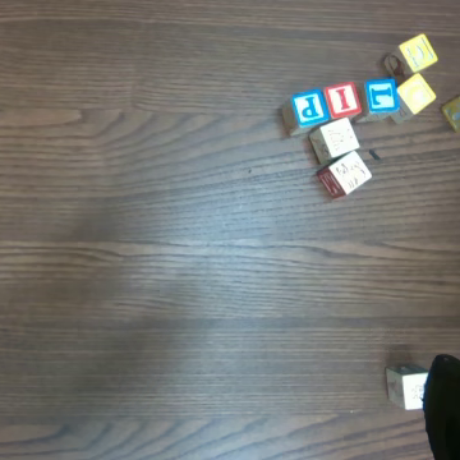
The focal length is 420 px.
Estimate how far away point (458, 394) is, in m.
0.077
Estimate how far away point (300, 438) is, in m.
0.386
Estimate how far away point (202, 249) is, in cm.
38.8
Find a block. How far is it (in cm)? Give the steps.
Location: (335, 141)
Edge pixels: (315, 150), (352, 131)
Size in the image = √((352 − 315)² + (150 − 131)²) = 42 px
Real size ≈ 3.7 cm
Distance from the camera = focal length × real size / size in the image = 420 × 3.7 / 42 = 37.0 cm
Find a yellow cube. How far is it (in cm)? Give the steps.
Location: (414, 56)
Edge pixels: (401, 43), (417, 71)
Size in the image = √((417 − 401)² + (71 − 43)²) = 32 px
Real size ≈ 3.0 cm
Distance from the camera = focal length × real size / size in the image = 420 × 3.0 / 32 = 39.4 cm
